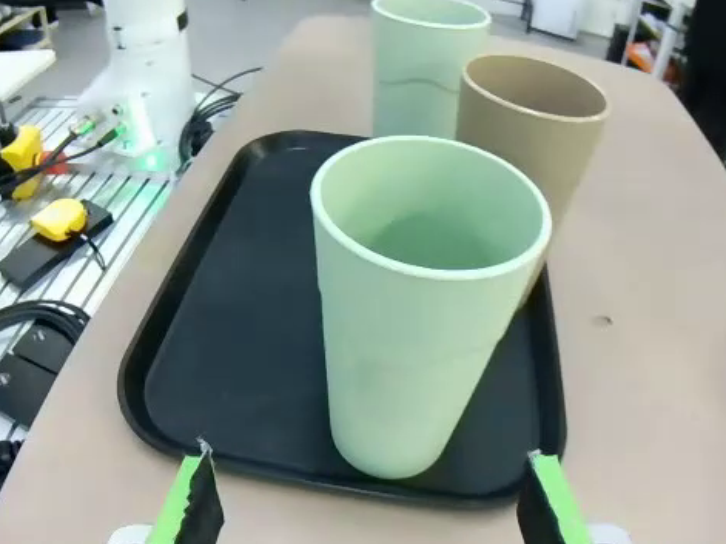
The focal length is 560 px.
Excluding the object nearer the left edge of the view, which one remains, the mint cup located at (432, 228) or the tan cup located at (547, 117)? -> The tan cup.
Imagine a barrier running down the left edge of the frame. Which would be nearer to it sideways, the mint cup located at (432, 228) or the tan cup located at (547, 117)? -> The mint cup.
